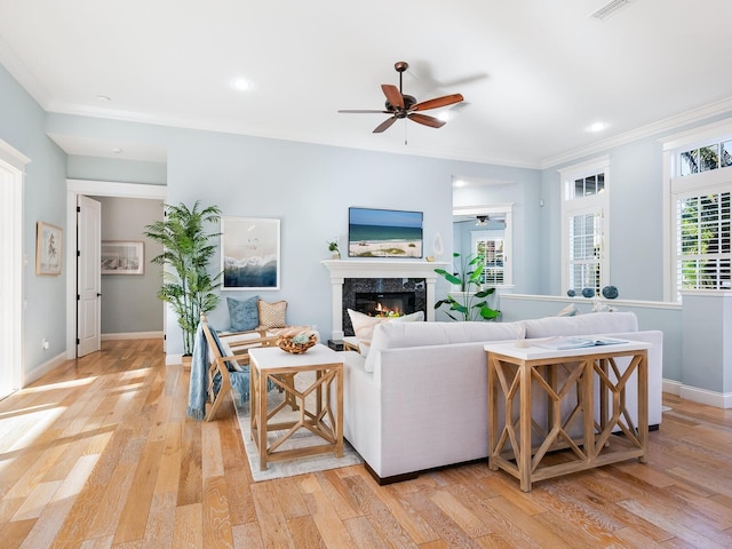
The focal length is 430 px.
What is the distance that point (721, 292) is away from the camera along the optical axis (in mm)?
3898

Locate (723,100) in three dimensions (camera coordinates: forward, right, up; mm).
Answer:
(4906, 4099, 2000)

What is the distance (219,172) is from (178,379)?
2731 mm

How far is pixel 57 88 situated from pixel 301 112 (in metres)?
2.68

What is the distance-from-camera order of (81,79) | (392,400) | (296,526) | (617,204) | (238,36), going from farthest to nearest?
(617,204), (81,79), (238,36), (392,400), (296,526)

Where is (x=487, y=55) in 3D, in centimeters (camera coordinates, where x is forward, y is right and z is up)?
(404, 115, 207)

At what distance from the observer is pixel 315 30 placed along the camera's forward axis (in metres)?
3.66

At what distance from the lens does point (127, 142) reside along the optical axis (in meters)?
5.44

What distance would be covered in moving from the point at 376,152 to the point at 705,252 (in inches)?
177

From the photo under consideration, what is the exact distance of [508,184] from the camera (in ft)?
25.5

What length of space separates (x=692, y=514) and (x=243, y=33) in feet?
14.8

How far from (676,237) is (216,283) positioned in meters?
6.02

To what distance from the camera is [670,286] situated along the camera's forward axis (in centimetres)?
550

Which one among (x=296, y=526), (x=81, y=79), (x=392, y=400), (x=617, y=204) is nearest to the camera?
(x=296, y=526)

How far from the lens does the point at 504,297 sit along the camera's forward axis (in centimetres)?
614

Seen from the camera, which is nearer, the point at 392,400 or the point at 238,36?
the point at 392,400

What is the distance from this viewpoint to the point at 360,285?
6.40m

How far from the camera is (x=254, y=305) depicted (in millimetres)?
5742

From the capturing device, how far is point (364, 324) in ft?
9.52

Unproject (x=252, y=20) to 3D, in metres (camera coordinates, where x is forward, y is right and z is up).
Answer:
(3.52, -0.94, 2.09)

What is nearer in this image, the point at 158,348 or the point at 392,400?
the point at 392,400

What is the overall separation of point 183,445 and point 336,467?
3.73 ft

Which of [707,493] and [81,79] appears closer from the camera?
[707,493]
